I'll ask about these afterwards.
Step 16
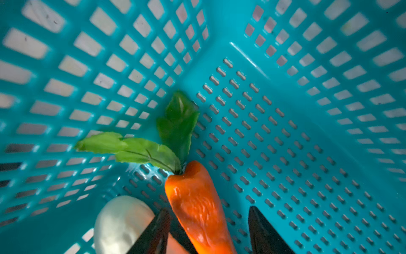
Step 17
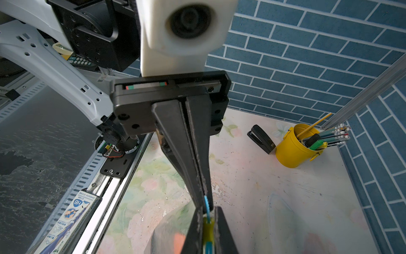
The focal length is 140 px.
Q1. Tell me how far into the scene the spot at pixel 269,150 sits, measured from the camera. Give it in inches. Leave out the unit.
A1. 19.9

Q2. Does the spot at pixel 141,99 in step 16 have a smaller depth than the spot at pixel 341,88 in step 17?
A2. yep

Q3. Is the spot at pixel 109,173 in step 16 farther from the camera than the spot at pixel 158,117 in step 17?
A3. yep

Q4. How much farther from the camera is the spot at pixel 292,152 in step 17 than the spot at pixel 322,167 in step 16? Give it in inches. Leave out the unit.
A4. 12.6

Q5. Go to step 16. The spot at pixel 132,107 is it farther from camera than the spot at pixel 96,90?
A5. yep

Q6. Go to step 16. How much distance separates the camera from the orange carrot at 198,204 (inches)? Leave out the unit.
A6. 4.0

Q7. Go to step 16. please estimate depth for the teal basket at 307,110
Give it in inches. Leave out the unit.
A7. 4.7

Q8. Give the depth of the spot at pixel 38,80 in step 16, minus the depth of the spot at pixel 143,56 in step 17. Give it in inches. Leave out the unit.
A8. -1.7

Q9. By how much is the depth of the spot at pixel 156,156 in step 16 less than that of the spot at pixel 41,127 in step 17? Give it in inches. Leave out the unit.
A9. 14.6

